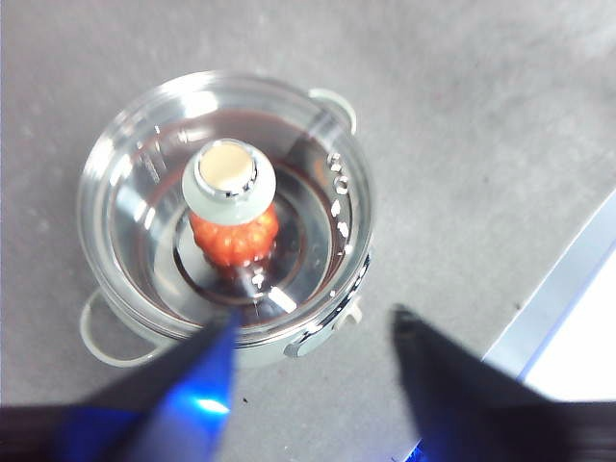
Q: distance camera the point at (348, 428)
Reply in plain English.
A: The depth is 441 mm.
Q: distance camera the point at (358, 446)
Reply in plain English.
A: The depth is 436 mm.
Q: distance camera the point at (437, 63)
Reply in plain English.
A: The depth is 624 mm.
